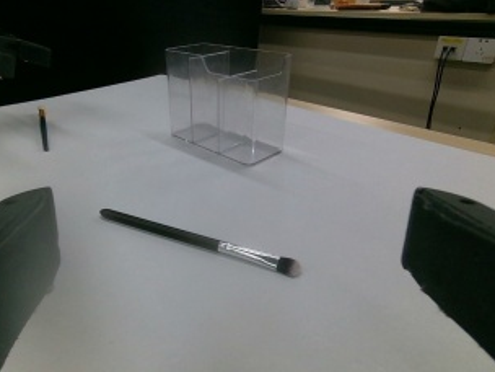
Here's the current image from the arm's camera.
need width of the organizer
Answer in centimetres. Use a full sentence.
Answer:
Width-wise, the organizer comes in at 13.1 cm.
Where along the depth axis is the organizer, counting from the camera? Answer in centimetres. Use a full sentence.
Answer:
In camera coordinates, the organizer has a depth of 33.8 cm.
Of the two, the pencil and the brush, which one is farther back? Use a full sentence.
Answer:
Checking the pencil against the brush, the farther from the camera turns out to be the pencil.
